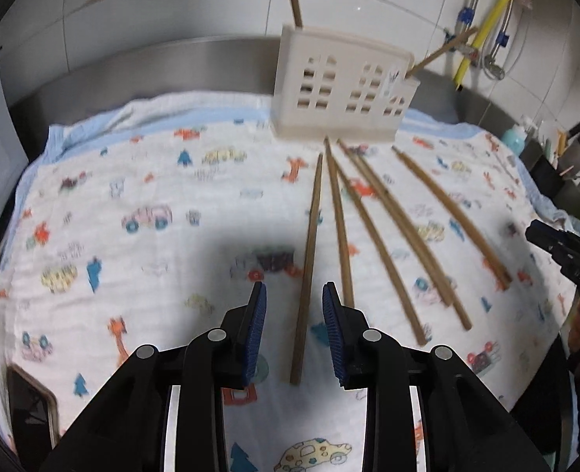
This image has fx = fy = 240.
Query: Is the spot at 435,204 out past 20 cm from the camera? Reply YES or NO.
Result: YES.
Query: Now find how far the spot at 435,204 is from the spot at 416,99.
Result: It's about 30.5 cm.
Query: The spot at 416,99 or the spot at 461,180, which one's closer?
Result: The spot at 461,180 is closer to the camera.
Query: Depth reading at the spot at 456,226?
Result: 24.3 cm from the camera.
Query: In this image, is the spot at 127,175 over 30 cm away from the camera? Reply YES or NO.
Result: NO.
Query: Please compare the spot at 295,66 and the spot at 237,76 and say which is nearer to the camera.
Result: The spot at 295,66.
